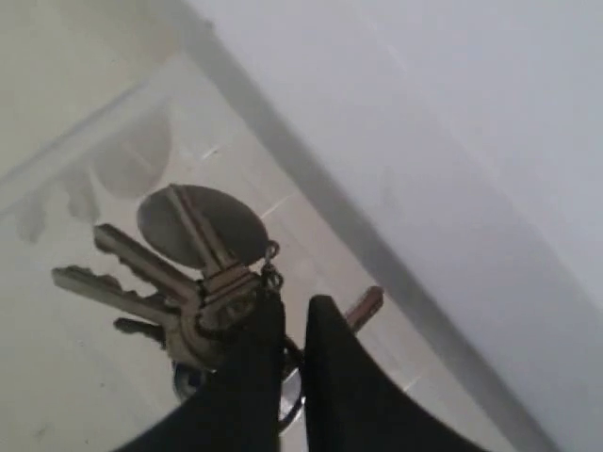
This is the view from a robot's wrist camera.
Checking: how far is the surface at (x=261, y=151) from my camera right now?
0.307 meters

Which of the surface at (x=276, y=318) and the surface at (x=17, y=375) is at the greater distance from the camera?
the surface at (x=17, y=375)

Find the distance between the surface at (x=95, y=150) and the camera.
0.292 meters

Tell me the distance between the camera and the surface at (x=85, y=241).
0.284 meters

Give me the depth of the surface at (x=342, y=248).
0.305 meters

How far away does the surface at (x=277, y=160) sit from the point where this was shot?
0.307 meters

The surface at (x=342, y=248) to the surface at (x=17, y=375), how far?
0.205 meters

